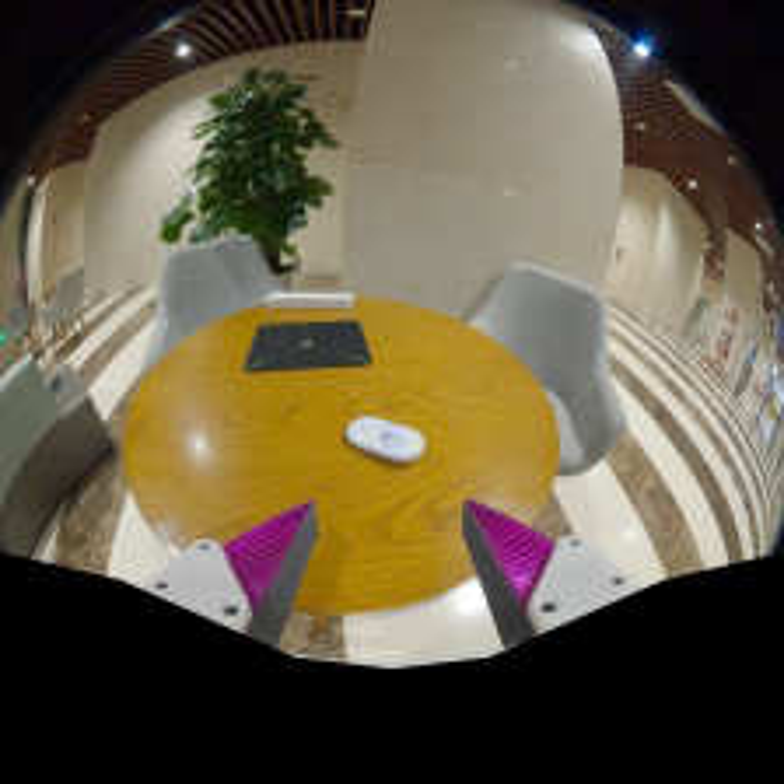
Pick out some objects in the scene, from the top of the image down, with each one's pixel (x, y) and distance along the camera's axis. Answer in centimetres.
- grey chair: [211, 281], 112.6 cm
- white rectangular box: [281, 299], 76.5 cm
- grey chair: [554, 323], 114.1 cm
- black mouse pad: [320, 344], 62.4 cm

